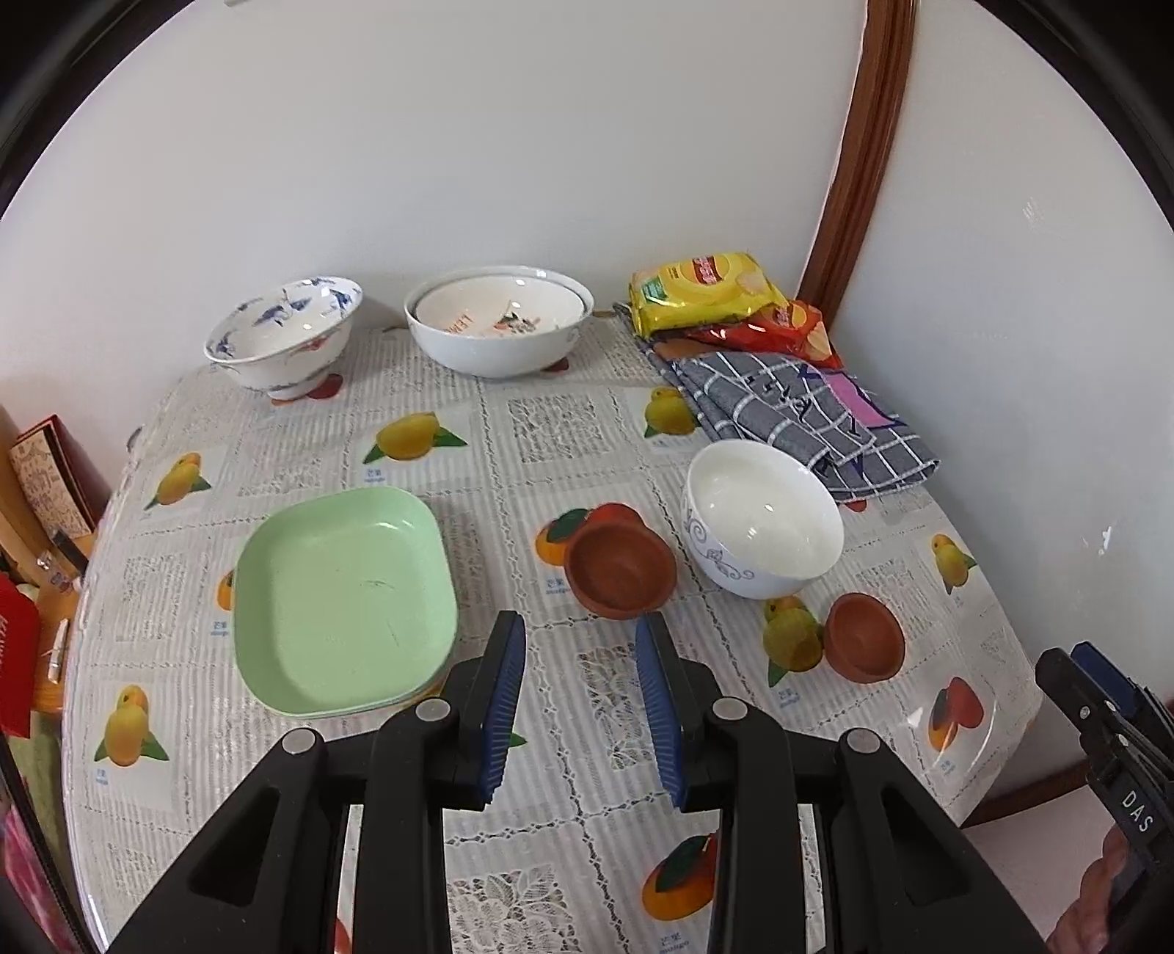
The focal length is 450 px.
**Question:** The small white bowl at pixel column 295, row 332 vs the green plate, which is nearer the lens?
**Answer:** green plate

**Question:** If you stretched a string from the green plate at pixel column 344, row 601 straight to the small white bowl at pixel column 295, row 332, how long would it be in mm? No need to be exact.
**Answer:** 367

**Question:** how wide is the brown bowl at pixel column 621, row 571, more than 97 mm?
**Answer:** No

